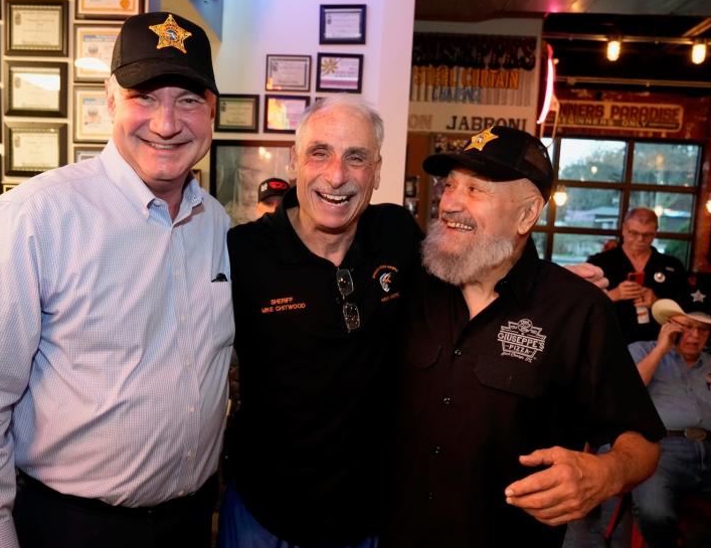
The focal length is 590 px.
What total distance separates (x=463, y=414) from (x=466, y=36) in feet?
19.9

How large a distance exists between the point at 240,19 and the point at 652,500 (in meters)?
4.32

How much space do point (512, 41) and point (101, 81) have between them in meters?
4.81

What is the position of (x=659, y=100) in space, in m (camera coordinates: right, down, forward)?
(5.46, -3.12, 10.88)

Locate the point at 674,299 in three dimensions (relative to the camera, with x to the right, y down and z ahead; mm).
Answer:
(2148, 172, 4015)

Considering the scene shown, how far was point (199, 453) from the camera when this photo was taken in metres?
1.50

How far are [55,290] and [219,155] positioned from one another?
11.9 feet

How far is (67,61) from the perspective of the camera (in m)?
3.26

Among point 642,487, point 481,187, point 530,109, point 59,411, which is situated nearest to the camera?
point 59,411

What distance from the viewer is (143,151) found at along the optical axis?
1.47 meters

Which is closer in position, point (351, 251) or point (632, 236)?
point (351, 251)

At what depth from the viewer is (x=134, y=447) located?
136 cm

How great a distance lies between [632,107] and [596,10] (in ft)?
19.1

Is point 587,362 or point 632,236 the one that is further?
point 632,236

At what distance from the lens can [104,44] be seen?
3.22 metres

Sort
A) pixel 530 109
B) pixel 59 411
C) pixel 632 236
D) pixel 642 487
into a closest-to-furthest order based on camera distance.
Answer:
pixel 59 411
pixel 642 487
pixel 632 236
pixel 530 109

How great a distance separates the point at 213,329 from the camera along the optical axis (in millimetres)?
1500

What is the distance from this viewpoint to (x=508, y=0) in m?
5.67

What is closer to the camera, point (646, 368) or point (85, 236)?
point (85, 236)

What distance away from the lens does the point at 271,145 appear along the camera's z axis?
4.72m

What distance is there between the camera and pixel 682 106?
1081 cm

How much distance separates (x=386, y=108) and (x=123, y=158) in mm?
3061

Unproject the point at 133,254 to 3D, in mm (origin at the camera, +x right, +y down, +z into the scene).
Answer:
(-523, -44, 1391)
